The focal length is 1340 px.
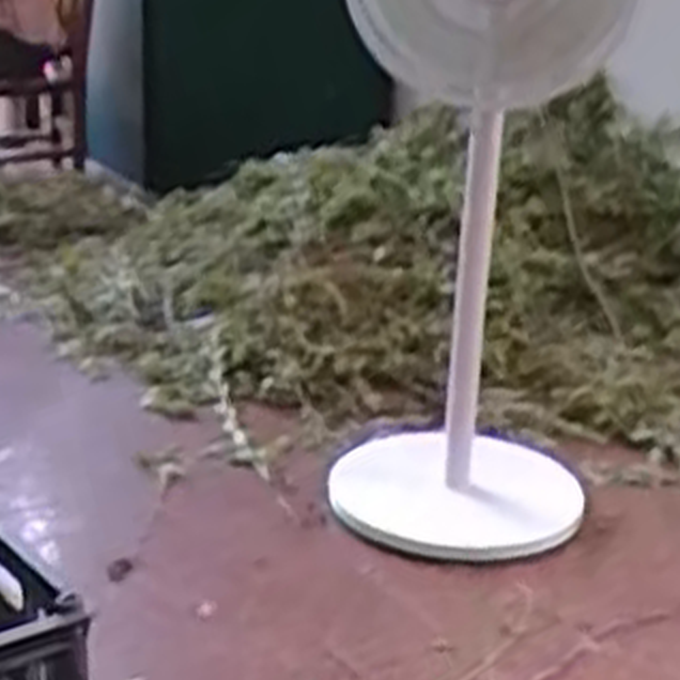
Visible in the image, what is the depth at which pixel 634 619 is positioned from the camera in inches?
63.37

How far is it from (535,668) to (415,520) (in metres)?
0.36

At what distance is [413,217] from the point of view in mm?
2411

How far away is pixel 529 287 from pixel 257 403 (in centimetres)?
56.0

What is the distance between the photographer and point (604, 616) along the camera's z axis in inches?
63.69

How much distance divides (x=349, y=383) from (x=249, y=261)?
0.41 m

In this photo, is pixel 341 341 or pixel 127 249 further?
pixel 127 249

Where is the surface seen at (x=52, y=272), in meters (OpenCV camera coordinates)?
(-0.575, -0.135, 2.650)

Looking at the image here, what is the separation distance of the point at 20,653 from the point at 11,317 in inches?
65.05

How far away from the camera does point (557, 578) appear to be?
1.72 metres

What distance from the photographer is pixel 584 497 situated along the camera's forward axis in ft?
6.24

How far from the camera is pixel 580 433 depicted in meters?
2.13

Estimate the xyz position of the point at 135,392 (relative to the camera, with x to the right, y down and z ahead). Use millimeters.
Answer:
(-343, 88, 2229)

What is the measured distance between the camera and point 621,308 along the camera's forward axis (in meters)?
2.47

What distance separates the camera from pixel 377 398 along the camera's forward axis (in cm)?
216.1

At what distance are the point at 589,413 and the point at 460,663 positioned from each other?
0.74 m

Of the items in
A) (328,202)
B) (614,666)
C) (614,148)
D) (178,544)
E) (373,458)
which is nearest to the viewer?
(614,666)

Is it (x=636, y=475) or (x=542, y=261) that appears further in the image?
(x=542, y=261)

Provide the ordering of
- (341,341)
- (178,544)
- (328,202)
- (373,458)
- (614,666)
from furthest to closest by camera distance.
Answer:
1. (328,202)
2. (341,341)
3. (373,458)
4. (178,544)
5. (614,666)

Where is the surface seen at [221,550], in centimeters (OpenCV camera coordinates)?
(-15.2, 27.1, 171.0)

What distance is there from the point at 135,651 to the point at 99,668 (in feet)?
0.20

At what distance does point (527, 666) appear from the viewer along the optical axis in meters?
1.51
